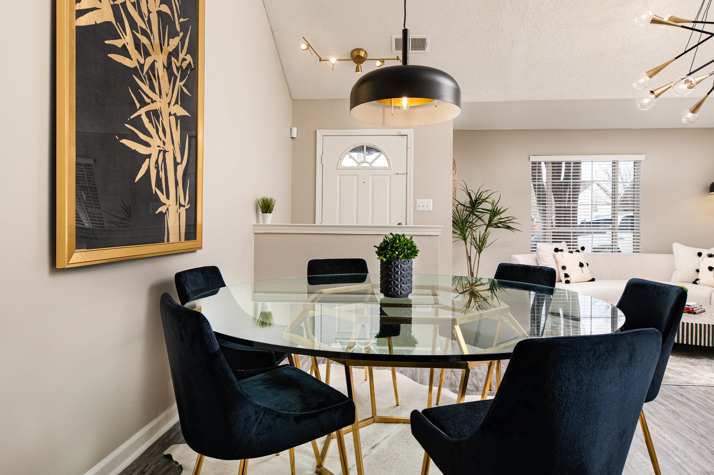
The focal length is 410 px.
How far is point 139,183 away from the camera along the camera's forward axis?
1.77 metres

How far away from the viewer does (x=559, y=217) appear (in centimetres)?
543

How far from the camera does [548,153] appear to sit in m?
5.39

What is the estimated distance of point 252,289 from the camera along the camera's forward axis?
2006 mm

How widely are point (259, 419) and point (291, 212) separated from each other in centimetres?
356

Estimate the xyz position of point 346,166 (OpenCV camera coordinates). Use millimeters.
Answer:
(-106, -782, 4478)

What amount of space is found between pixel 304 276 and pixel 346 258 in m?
0.32

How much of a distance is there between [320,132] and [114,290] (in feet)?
10.3

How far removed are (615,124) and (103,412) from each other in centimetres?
583

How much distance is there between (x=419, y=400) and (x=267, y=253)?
1.69 m

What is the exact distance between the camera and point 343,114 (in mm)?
4442

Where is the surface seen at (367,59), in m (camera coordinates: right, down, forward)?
(0.11, -1.71, 3.86)

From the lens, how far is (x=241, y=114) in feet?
9.92

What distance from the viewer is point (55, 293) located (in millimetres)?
1396

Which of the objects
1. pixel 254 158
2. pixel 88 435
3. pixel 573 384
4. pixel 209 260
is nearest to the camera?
pixel 573 384

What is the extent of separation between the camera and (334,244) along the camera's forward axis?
328 cm

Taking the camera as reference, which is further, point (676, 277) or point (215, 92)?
point (676, 277)

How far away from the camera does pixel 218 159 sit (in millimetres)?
2648

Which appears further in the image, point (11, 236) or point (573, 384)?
point (11, 236)

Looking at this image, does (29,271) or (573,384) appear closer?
(573,384)

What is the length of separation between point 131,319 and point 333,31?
9.91 feet

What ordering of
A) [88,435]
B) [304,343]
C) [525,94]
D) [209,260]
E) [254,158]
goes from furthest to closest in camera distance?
[525,94], [254,158], [209,260], [88,435], [304,343]

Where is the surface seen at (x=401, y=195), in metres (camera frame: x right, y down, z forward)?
(0.49, -0.46, 4.39)
